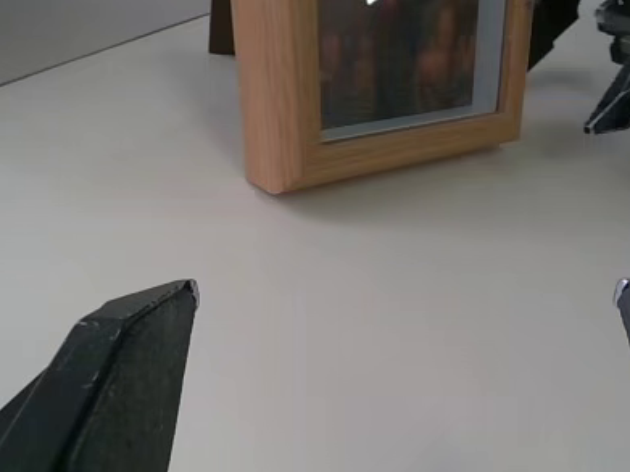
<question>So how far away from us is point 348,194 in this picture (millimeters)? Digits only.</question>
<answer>272</answer>
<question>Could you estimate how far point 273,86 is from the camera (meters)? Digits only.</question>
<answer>0.245</answer>
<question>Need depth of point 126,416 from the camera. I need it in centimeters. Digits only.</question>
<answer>7.4</answer>
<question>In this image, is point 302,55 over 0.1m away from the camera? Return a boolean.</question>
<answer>True</answer>
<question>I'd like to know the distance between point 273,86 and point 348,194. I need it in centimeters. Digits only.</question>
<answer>5.6</answer>
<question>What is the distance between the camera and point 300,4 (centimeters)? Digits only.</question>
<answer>23.6</answer>
